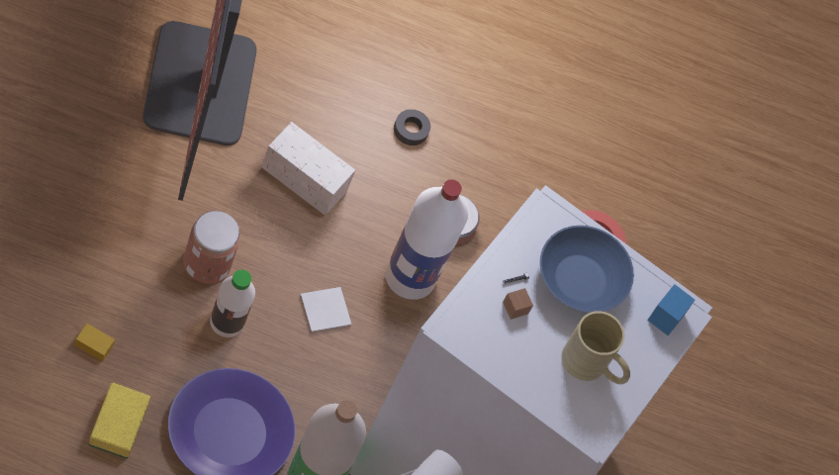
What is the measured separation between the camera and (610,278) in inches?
141.18

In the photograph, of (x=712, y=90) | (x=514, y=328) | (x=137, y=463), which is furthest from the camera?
(x=712, y=90)

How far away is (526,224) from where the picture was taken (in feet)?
11.837

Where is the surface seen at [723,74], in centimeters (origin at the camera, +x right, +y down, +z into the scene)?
(55.1, -29.5, 448.1)

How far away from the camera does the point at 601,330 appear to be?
11.497ft

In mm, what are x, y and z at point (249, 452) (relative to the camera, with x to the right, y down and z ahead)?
(-270, 342, 3934)

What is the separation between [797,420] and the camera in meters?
4.182

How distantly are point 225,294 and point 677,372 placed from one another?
79.7 centimetres

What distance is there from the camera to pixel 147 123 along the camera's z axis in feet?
13.667

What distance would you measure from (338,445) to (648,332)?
0.502 m

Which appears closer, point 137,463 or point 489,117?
point 137,463

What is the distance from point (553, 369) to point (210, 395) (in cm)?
69.8

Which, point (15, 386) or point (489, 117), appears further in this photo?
point (489, 117)

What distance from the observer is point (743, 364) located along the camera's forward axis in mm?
4209

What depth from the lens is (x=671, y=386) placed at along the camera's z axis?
4.159 metres

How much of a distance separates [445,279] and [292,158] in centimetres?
32.9

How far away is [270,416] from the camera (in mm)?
3966
